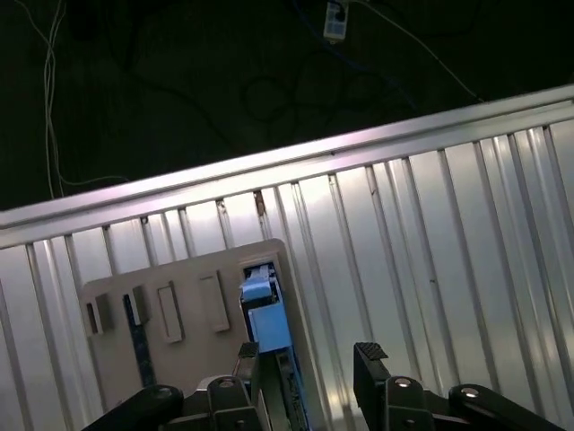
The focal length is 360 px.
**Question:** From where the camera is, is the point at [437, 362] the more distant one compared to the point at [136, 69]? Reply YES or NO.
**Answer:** NO

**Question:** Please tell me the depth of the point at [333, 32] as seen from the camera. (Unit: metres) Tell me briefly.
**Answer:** Roughly 1.202 m.

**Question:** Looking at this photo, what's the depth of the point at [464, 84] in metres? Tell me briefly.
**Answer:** Approximately 1.230 m.

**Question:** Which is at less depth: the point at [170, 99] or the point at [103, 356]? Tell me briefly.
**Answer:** The point at [103, 356] is nearer the lens.

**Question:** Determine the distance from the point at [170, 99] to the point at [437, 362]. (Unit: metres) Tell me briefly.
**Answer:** approx 1.141 m

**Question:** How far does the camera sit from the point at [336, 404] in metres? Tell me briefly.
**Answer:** Somewhere near 0.365 m.

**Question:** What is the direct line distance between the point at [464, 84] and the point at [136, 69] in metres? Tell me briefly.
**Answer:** That's roughly 1.130 m.

